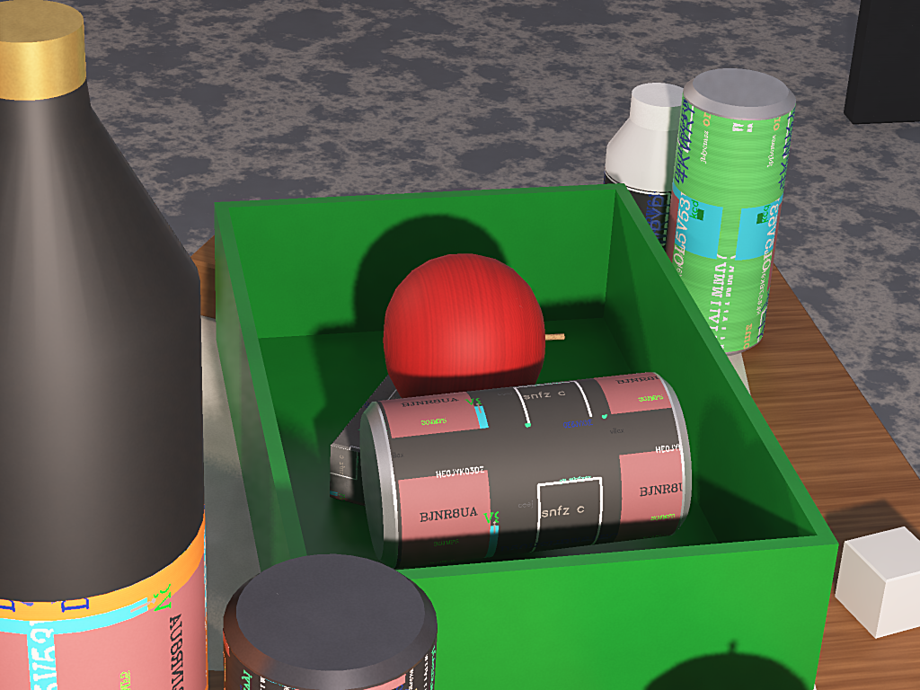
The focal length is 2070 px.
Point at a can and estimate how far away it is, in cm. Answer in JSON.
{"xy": [729, 197], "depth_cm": 97.1}
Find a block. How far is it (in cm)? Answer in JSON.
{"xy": [881, 581], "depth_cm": 82.1}
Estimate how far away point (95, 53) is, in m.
3.32
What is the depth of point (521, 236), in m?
1.01
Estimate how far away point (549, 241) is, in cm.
101.3
